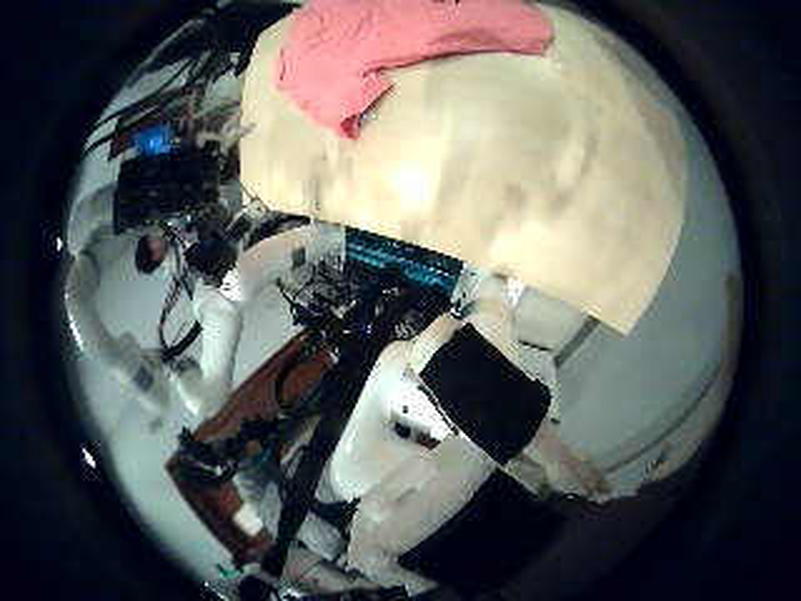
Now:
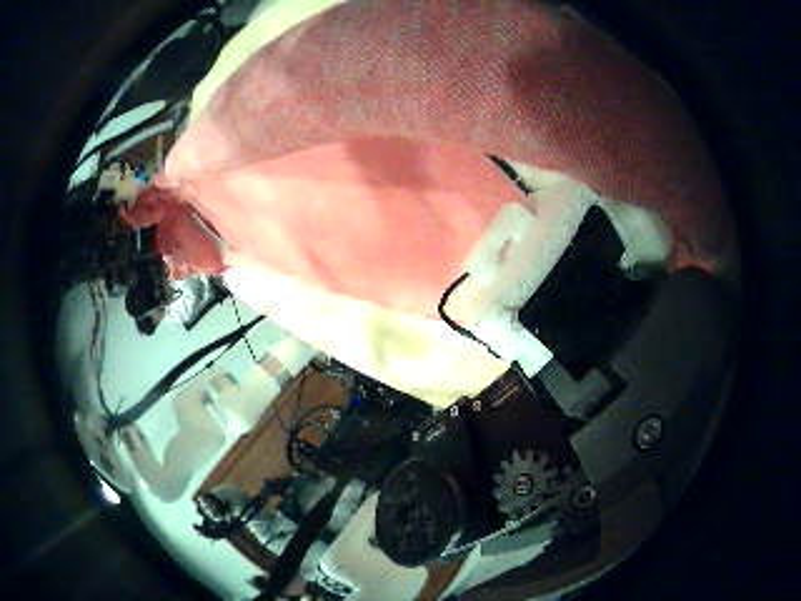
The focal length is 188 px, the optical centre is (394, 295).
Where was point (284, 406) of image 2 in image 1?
[275, 370]
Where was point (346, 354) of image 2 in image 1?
[372, 213]
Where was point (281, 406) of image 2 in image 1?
[273, 370]
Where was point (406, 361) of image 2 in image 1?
[434, 194]
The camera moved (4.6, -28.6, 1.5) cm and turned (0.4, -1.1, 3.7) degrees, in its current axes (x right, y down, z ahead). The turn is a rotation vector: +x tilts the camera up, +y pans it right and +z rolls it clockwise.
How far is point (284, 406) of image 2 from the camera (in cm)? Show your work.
Match in image 1: (275, 370)
Lens distortion: too large to triangulate
Estimated depth: about 141.0 cm
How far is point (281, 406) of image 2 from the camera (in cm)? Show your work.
Match in image 1: (273, 370)
Lens distortion: too large to triangulate
Estimated depth: about 140.3 cm
